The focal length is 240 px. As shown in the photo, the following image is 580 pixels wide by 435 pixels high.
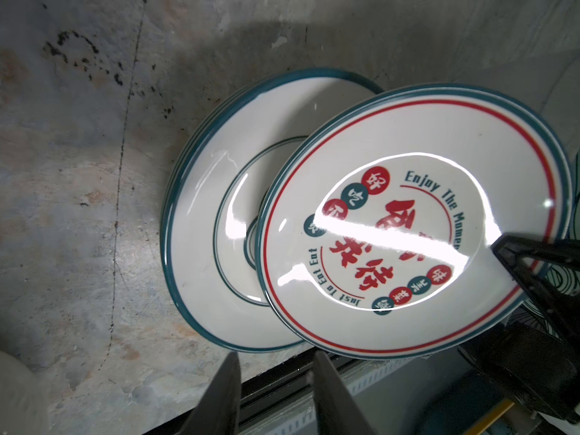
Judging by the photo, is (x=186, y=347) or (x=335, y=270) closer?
(x=335, y=270)

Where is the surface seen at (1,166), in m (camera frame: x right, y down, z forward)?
(-0.143, -0.024, 0.112)

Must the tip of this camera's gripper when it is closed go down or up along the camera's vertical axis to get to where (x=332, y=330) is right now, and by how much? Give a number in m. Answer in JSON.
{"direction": "down", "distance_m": 0.031}

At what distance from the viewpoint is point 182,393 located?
222 millimetres

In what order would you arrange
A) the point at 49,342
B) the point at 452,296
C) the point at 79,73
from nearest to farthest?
the point at 79,73 < the point at 49,342 < the point at 452,296

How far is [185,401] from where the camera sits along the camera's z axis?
0.228 m

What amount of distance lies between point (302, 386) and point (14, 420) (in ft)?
0.901

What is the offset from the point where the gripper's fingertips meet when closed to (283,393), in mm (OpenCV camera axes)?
(-2, 149, 201)

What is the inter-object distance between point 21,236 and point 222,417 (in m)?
0.149

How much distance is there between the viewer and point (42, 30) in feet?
0.344

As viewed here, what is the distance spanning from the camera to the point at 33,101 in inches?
4.36

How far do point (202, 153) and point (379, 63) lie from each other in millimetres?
155

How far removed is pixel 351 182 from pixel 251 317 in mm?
126

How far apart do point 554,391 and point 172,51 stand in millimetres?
477

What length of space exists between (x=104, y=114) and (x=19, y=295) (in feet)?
0.374

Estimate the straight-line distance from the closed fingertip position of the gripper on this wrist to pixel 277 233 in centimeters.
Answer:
7.2

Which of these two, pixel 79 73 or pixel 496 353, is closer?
pixel 79 73

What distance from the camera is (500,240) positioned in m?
0.178

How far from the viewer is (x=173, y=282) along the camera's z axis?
0.461 ft

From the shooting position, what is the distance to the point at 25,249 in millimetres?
128

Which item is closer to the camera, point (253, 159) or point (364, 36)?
point (253, 159)

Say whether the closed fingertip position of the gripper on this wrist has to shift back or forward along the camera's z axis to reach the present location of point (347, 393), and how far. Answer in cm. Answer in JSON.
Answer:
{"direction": "back", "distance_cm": 2.1}

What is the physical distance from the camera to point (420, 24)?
19.9 centimetres

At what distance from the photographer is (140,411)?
0.677 feet

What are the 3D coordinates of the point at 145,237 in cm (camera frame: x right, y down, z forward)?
(-9.7, 1.3, 15.8)

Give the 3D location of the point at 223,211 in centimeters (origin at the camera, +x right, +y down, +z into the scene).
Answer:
(-4.5, -0.3, 16.2)

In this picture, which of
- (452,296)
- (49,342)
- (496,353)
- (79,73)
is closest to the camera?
(79,73)
